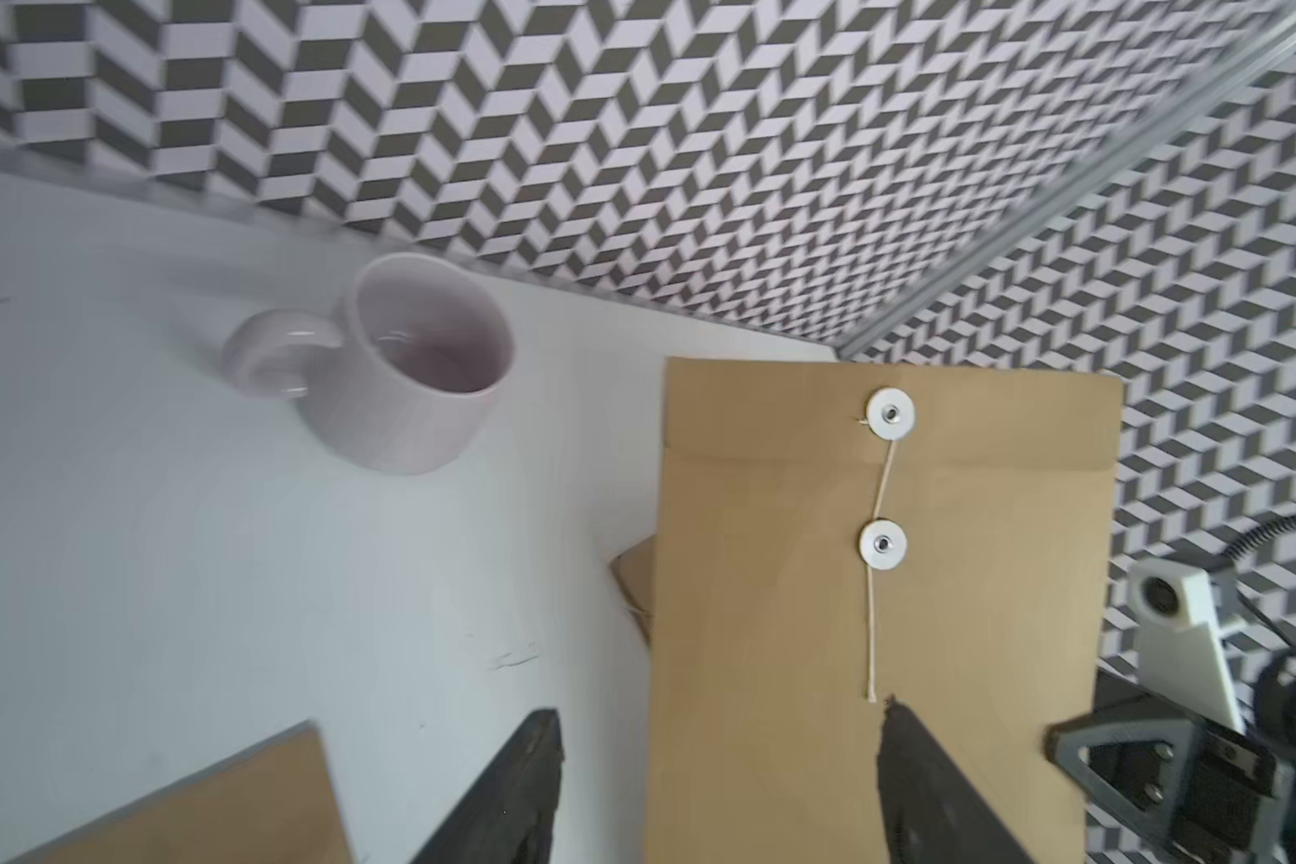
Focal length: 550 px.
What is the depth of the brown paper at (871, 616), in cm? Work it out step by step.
Real size ≈ 21.1 cm
Edge pixels: (653, 610), (1099, 624)
Size in pixels = sqrt((1099 - 653)^2 + (624 - 610)^2) = 446 px
Depth = focal length * real size / size in pixels = 550 * 21.1 / 446 = 26.0 cm
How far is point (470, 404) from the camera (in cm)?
32.1
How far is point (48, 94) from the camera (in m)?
0.29
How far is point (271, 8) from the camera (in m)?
0.29
